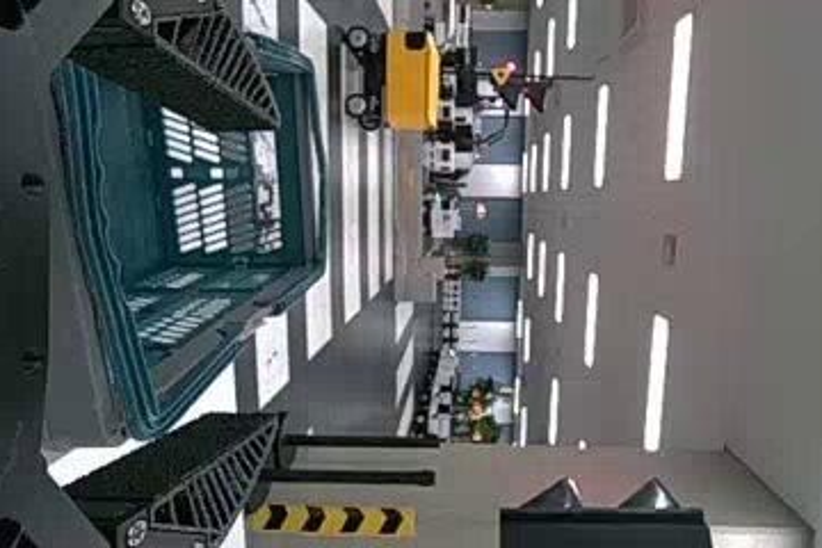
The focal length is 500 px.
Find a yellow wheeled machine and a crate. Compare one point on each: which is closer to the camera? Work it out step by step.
Yellow wheeled machine: at (398, 55), depth: about 388.7 cm
Crate: at (186, 208), depth: about 46.9 cm
Comparison: 46.9 < 388.7
Closer to the camera: crate
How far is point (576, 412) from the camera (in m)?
7.33
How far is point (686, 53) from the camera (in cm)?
384.0
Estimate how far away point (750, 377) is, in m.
2.89
